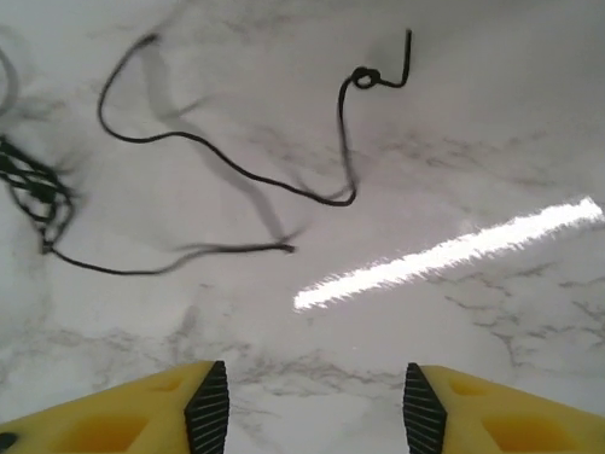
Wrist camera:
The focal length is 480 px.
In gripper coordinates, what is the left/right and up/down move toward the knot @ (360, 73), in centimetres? It's 1.4 cm right and 4.3 cm up in the gripper's frame.
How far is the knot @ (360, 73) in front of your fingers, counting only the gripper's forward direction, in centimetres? 9.1 cm in the pointing direction.
